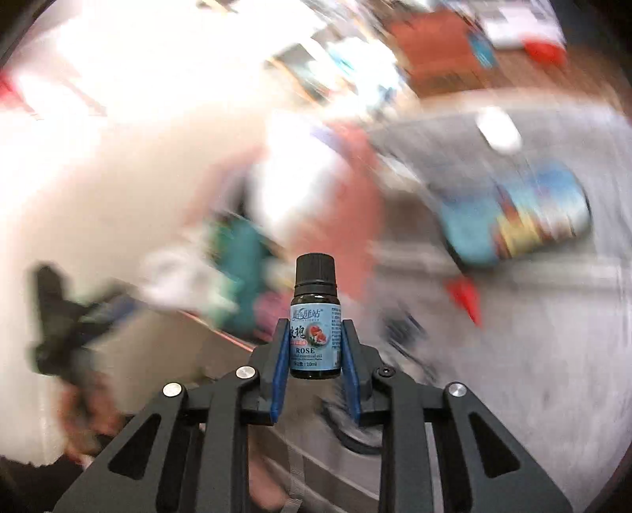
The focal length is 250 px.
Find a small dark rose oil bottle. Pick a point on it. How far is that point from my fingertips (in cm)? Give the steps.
Where the fingertips would meet: pixel (317, 332), depth ≈ 12.9 cm
Small dark rose oil bottle: pixel (315, 310), depth ≈ 10.6 cm
Ahead = object depth - fingertip depth = 10.6 - 12.9 = -2.3 cm
Right of the fingertips ≈ -0.1 cm
Down from the fingertips ≈ -1.6 cm
Distance = √(ahead² + right² + down²) = √((-2.3)² + (-0.1)² + (-1.6)²) = 2.8 cm
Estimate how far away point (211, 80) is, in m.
0.494
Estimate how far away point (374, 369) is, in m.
0.081
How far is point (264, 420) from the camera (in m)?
0.065
